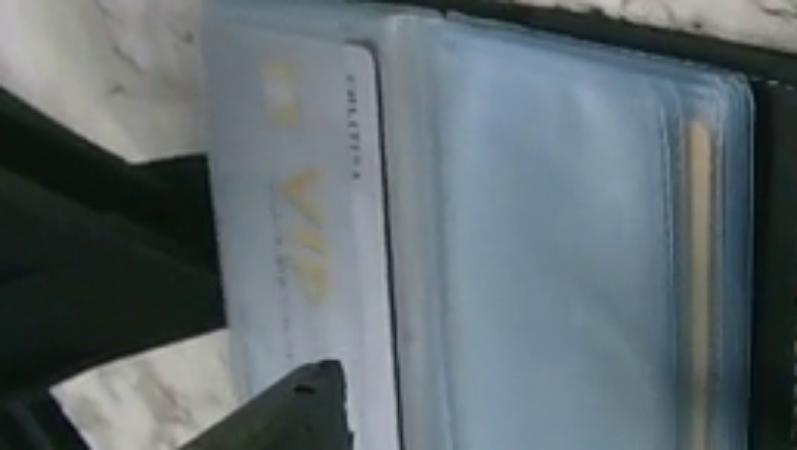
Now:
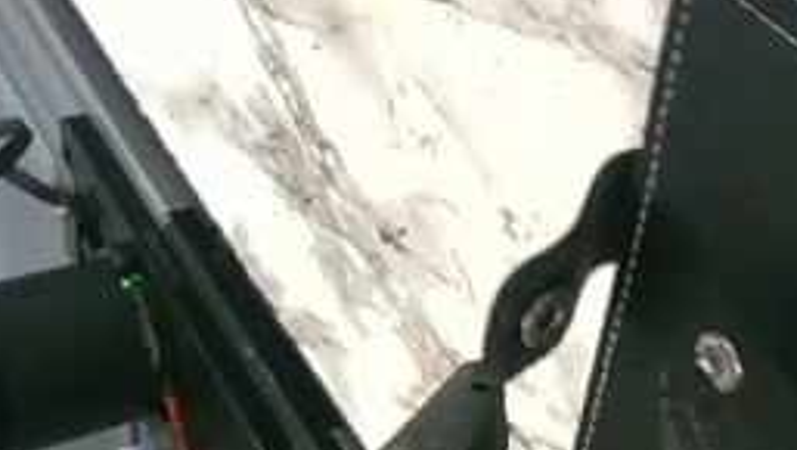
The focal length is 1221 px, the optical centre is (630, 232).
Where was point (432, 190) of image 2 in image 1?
hidden
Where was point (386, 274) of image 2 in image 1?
hidden
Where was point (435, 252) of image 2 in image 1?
hidden
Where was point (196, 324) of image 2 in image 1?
[7, 438]
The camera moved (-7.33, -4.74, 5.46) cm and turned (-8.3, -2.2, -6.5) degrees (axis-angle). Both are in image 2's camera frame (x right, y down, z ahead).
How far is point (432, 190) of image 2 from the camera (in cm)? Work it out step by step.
In image 1: hidden, so can't triangulate
Depth by eye: about 27.3 cm
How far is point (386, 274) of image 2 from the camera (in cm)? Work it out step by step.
In image 1: hidden, so can't triangulate
Depth by eye: about 30.3 cm
